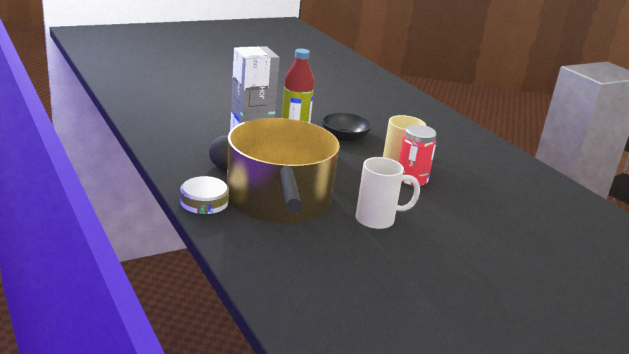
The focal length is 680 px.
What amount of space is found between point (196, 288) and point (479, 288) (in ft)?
5.100

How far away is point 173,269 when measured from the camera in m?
2.530

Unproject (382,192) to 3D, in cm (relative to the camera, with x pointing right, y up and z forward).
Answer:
(11.8, -2.7, 116.4)

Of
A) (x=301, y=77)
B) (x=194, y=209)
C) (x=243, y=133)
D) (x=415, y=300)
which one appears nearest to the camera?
(x=415, y=300)

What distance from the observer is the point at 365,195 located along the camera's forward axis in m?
1.181

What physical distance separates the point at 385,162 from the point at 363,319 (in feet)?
1.103

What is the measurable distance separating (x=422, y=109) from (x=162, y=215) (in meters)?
1.208

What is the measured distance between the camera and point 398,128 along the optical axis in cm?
137.9

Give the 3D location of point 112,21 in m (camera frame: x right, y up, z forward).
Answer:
(-0.633, 0.488, 2.117)

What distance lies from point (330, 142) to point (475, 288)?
38.1cm

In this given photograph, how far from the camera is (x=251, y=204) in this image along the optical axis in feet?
3.859

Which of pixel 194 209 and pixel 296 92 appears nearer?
pixel 194 209

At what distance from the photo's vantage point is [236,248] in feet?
3.601

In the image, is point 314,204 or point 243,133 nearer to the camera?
point 314,204

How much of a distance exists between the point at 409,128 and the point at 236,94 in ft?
1.219

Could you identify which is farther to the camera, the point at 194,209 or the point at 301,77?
the point at 301,77

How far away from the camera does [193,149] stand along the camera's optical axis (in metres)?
1.402

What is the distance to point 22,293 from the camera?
156.1 cm

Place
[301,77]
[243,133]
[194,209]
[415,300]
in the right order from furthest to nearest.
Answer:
[301,77], [243,133], [194,209], [415,300]

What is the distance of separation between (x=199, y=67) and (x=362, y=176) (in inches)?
32.64

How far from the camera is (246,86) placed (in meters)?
1.380

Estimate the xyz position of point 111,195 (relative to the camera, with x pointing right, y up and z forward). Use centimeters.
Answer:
(-72.0, -6.6, 239.3)

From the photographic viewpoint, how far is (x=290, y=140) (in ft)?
4.323
